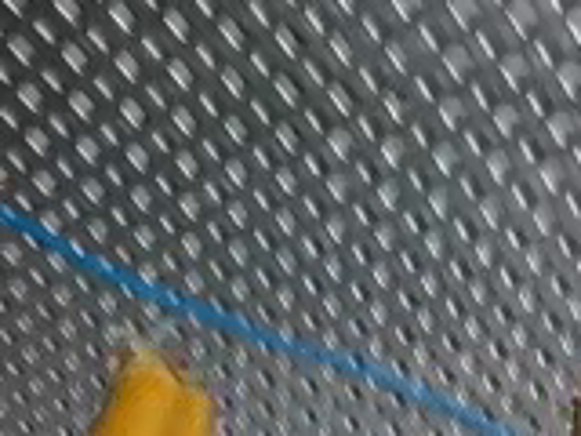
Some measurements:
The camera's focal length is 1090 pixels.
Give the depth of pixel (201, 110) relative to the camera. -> Approx. 41.6 centimeters.
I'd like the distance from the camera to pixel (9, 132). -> Approx. 44.2 centimeters.
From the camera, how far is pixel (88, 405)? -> Approx. 53.1 centimeters.
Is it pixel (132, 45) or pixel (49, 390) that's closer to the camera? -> Pixel (132, 45).
